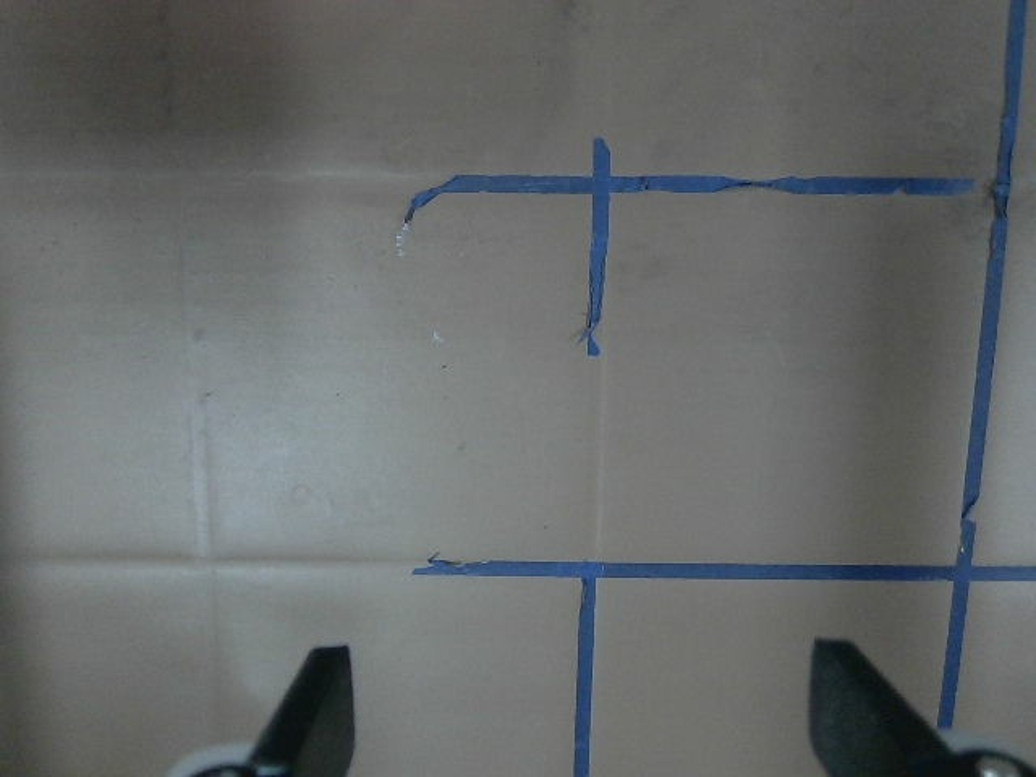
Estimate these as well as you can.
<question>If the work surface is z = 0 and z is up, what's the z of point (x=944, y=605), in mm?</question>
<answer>0 millimetres</answer>
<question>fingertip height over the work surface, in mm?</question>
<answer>308 millimetres</answer>
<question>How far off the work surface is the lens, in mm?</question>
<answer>457 millimetres</answer>
